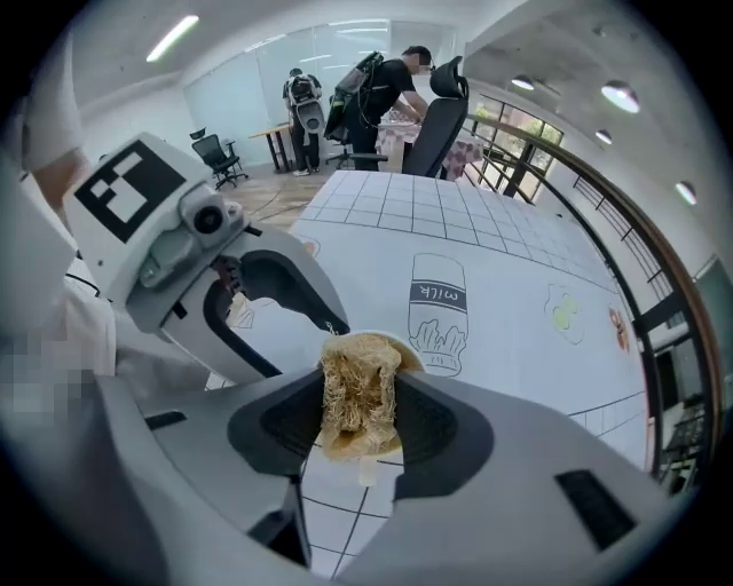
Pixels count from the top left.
Can you tell how far point (401,401) is from the camera?
[A] 81 mm
[B] 43 mm
[C] 151 mm
A
camera to point (288,175) distance pls
[A] 2536 mm
[B] 1395 mm
[C] 8383 mm
[D] 4611 mm
A
Find the distance between point (513,269) and the camera.
[A] 413 mm
[B] 277 mm
B
Need depth of point (276,327) from the camera.
[A] 230 mm
[B] 137 mm
[C] 82 mm
[D] 386 mm
A
Is point (360,416) nearer than 120 mm to the camera or not?
[A] Yes
[B] No
A
Is the gap between the camera and point (425,326) smaller than 300 mm?
[A] Yes
[B] No
A
Estimate the camera's range to point (510,180).
[A] 988 mm
[B] 2101 mm
A
What is the true 3D distance from point (276,327) to point (288,175)?
[A] 3275 mm
[B] 6098 mm
[C] 945 mm
[D] 1759 mm
A
